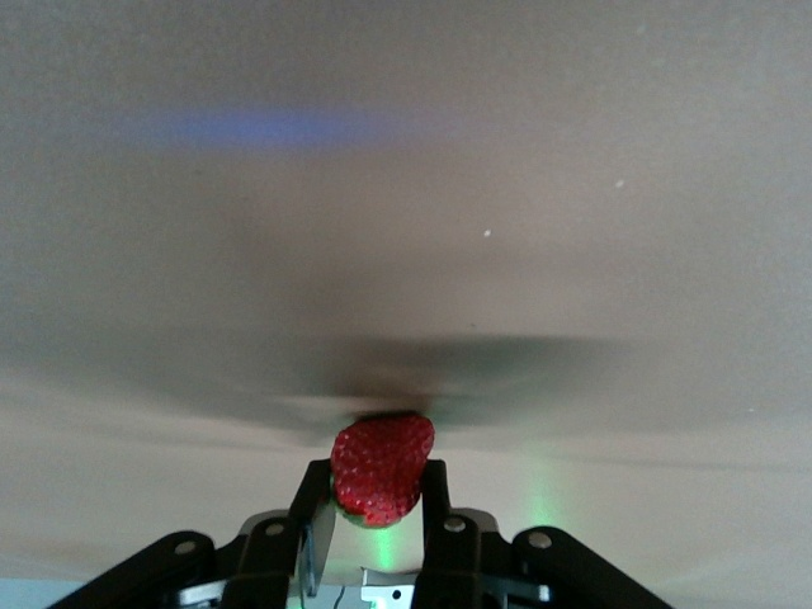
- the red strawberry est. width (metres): 0.027
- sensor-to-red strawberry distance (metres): 0.141
